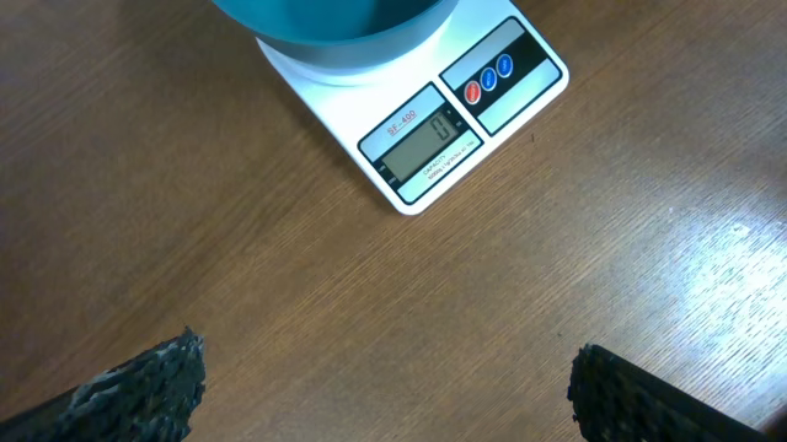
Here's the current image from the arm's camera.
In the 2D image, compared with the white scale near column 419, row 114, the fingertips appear lower.
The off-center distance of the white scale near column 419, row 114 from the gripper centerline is 2 centimetres right.
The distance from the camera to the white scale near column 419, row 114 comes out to 27 centimetres.
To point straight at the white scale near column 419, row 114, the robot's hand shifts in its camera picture up.
